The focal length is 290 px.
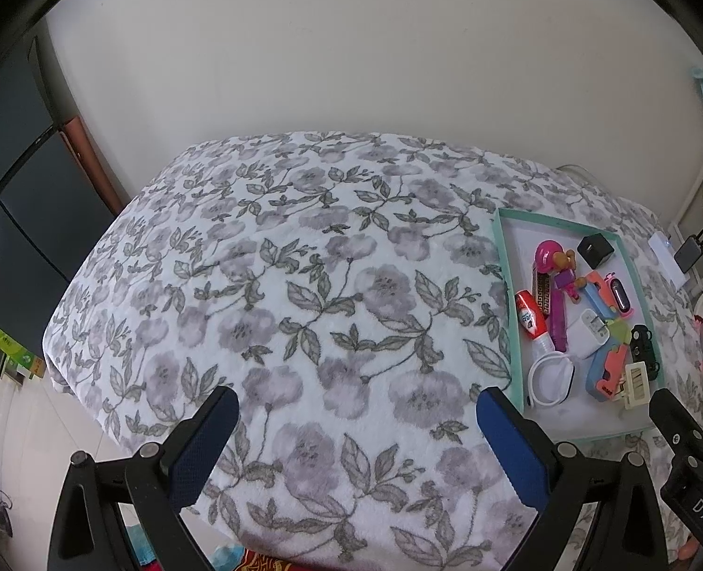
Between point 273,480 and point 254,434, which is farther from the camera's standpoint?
point 254,434

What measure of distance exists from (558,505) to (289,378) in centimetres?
26.9

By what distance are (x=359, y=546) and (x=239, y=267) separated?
359 millimetres

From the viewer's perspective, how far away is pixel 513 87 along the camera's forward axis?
0.391 metres

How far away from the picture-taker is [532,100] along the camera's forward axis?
15.44 inches

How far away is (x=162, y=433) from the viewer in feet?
0.812

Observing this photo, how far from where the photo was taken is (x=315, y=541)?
0.179m

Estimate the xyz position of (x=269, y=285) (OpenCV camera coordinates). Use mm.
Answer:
(-103, -1, 352)

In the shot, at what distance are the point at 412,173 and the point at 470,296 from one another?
25.1cm

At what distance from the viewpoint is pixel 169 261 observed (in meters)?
0.409

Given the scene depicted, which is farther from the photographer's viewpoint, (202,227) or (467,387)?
(202,227)

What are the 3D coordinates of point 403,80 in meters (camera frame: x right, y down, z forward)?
(0.101, -0.419, 0.471)

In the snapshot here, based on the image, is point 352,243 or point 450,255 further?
point 352,243

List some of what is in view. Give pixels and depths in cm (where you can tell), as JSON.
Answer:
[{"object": "floral blanket", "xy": [287, 290], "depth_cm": 34.3}, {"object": "tray", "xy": [512, 284]}]

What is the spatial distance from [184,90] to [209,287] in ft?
2.327

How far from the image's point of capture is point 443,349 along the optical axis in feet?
0.914

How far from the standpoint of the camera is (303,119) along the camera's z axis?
24.23 inches

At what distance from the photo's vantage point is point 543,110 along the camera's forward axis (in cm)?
39.6
